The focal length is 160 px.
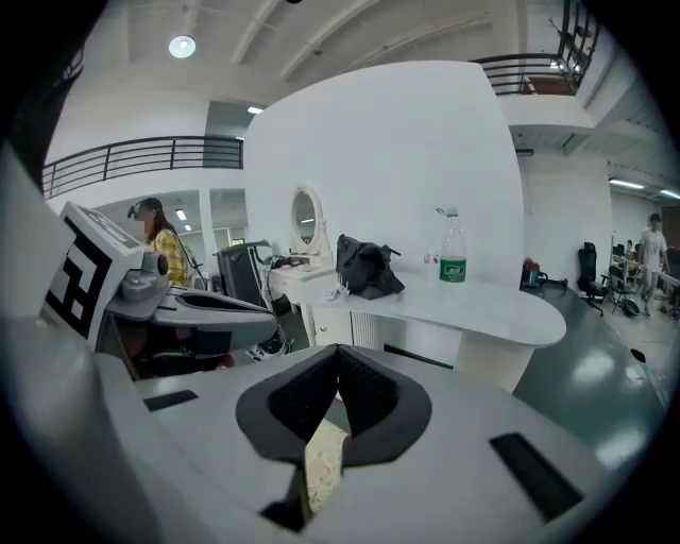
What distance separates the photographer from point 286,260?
162.0 cm

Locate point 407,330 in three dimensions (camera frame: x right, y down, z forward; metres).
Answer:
(0.500, 0.460, 1.112)

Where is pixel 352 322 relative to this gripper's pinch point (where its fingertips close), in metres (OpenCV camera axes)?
(0.061, 0.192, 0.616)

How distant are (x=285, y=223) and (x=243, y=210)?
2.06 m

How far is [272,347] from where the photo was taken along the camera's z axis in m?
1.39

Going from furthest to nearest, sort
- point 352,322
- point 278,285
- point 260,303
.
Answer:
point 260,303, point 278,285, point 352,322

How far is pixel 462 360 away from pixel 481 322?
24.8 centimetres

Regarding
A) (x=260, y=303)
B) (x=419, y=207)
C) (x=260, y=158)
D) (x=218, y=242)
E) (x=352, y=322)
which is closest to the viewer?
(x=352, y=322)

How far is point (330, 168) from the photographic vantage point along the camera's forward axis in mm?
1263

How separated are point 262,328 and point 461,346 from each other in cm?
70.9

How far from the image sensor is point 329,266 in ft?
4.58

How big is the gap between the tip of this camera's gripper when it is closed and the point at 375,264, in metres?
0.54

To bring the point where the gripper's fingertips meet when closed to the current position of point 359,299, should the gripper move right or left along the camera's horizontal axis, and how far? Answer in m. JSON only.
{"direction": "right", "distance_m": 0.086}

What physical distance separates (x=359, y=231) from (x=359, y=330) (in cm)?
75.5

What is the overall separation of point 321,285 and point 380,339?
1.475 feet

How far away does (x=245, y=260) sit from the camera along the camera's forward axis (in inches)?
72.40

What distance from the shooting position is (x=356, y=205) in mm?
1173

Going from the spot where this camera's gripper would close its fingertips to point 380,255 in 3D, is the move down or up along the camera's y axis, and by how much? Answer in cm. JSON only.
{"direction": "up", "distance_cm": 10.4}

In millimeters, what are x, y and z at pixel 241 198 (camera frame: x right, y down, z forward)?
(-2256, -1634, 3158)

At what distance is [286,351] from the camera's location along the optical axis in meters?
1.42

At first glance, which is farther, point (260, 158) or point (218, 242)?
point (218, 242)

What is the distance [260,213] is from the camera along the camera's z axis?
8.116 ft

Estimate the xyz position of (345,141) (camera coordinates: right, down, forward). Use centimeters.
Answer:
(4.2, -103.0, 109.5)

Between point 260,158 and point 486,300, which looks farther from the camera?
point 260,158

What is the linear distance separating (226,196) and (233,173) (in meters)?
0.51

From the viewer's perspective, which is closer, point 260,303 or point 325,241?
point 325,241

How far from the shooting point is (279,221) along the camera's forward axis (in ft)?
6.73
